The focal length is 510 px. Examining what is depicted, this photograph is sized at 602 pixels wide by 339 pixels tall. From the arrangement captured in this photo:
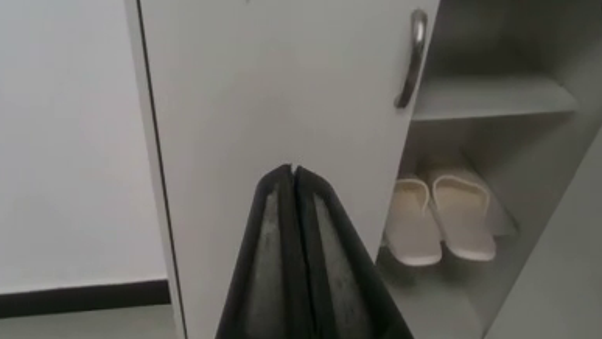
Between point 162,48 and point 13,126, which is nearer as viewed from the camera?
point 162,48

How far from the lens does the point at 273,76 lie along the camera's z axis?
427 mm

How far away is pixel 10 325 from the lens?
920 mm

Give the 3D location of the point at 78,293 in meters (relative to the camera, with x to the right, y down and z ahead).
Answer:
(-0.425, 0.235, 0.927)

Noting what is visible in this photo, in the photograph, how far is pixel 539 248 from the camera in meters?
0.69

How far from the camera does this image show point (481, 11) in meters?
0.77

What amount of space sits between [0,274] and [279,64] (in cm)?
74.6

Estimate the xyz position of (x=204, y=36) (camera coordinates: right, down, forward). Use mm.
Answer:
(-74, -101, 390)

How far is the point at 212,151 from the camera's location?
45.7 cm

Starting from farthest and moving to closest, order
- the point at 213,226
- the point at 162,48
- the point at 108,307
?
the point at 108,307
the point at 213,226
the point at 162,48

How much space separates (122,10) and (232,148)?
1.001 ft

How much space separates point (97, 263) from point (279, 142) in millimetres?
594

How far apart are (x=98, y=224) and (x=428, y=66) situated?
22.87 inches

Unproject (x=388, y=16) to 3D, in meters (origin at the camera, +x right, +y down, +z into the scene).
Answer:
(0.067, -0.121, 0.421)

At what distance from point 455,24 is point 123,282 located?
28.37 inches

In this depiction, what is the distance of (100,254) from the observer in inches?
35.02

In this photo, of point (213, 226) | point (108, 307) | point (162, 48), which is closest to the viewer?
point (162, 48)

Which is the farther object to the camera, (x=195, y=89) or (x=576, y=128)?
(x=576, y=128)

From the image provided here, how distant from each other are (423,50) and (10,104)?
563mm

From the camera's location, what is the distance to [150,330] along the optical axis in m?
0.94

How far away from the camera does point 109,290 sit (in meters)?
0.94

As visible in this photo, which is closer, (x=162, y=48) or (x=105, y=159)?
(x=162, y=48)

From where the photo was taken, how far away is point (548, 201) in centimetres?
67.8
